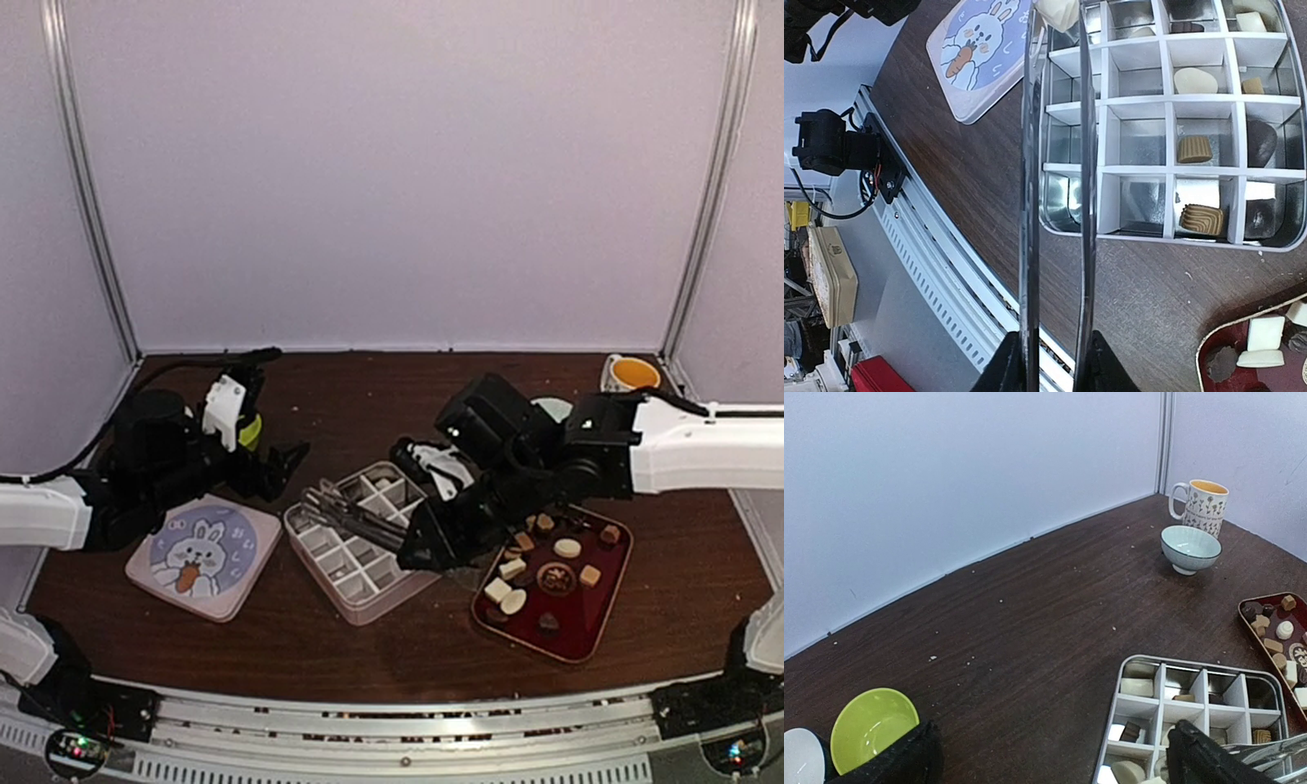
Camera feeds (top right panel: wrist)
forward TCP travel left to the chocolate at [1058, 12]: 54 mm.
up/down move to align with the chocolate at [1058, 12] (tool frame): Up by 116 mm.
